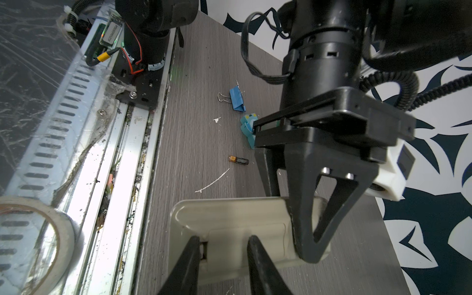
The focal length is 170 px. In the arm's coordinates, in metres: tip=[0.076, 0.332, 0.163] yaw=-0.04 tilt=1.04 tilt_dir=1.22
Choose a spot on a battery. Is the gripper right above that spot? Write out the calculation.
Battery: at (243, 161)
Spot straight below the gripper: (219, 243)
Offset right in the image ≈ 0.122 m
Offset up in the image ≈ 0.135 m
Image right, in the arm's axes = (cos(yaw), sin(yaw)) = (cos(-0.04), sin(-0.04)) = (0.999, -0.040)
Image up, in the arm's axes = (-sin(yaw), cos(yaw)) = (0.040, 0.999)
Move = offset right * image right + offset up * image up = 0.122 * (0.999, -0.040) + 0.135 * (0.040, 0.999) = (0.127, 0.130) m
Goal = tip + move = (0.076, 0.332) + (0.127, 0.130) = (0.203, 0.462) m
Distance to move = sqrt(0.127^2 + 0.130^2) = 0.182 m
Lined up (within 0.02 m)? 0.182 >= 0.02, so no
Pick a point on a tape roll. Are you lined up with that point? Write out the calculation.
Tape roll: at (63, 229)
Spot straight below the gripper: (219, 243)
Offset right in the image ≈ -0.103 m
Offset up in the image ≈ 0.011 m
Image right, in the arm's axes = (cos(yaw), sin(yaw)) = (cos(-0.04), sin(-0.04)) = (0.999, -0.040)
Image up, in the arm's axes = (-sin(yaw), cos(yaw)) = (0.040, 0.999)
Move = offset right * image right + offset up * image up = -0.103 * (0.999, -0.040) + 0.011 * (0.040, 0.999) = (-0.102, 0.015) m
Goal = tip + move = (0.076, 0.332) + (-0.102, 0.015) = (-0.026, 0.347) m
Distance to move = sqrt((-0.102)^2 + 0.015^2) = 0.103 m
Lined up (within 0.02 m)? 0.103 >= 0.02, so no
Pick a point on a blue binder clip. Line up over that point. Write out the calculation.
Blue binder clip: at (235, 91)
Spot straight below the gripper: (219, 243)
Offset right in the image ≈ 0.100 m
Offset up in the image ≈ 0.288 m
Image right, in the arm's axes = (cos(yaw), sin(yaw)) = (cos(-0.04), sin(-0.04)) = (0.999, -0.040)
Image up, in the arm's axes = (-sin(yaw), cos(yaw)) = (0.040, 0.999)
Move = offset right * image right + offset up * image up = 0.100 * (0.999, -0.040) + 0.288 * (0.040, 0.999) = (0.111, 0.284) m
Goal = tip + move = (0.076, 0.332) + (0.111, 0.284) = (0.187, 0.616) m
Distance to move = sqrt(0.111^2 + 0.284^2) = 0.305 m
Lined up before moving (within 0.02 m)? 0.305 >= 0.02, so no
